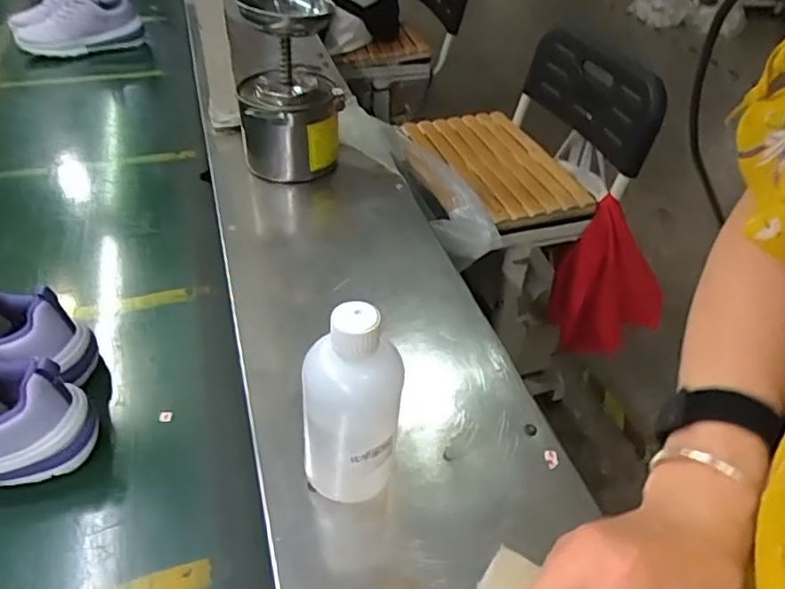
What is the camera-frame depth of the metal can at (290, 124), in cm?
90.3
